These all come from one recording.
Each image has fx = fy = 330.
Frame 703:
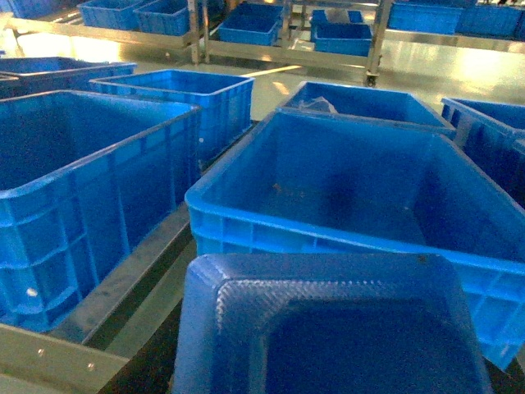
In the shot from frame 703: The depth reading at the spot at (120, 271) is 41.0 cm.
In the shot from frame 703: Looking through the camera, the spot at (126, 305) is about 37.8 cm away.
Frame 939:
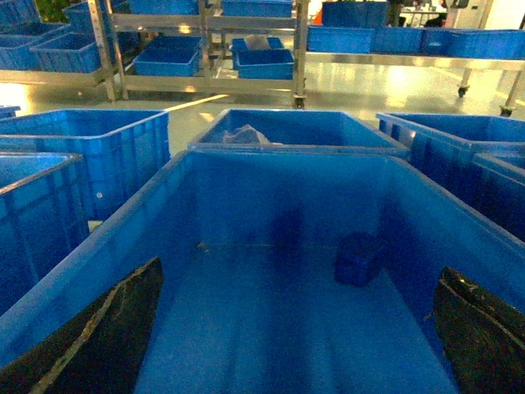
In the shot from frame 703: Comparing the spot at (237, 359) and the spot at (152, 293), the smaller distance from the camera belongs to the spot at (237, 359).
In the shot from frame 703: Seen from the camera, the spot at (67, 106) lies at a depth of 67.6 cm.
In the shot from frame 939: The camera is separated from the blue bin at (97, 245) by 22.8 cm.
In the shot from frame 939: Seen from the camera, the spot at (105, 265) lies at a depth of 23.4 cm.
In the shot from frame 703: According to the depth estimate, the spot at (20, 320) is 33.2 cm from the camera.
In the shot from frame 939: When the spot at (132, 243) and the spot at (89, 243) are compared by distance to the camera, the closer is the spot at (89, 243).
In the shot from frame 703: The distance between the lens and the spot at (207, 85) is 112.2 cm.
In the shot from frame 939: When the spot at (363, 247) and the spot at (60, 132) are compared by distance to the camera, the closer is the spot at (363, 247).
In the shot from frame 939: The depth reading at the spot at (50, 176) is 39.1 cm.
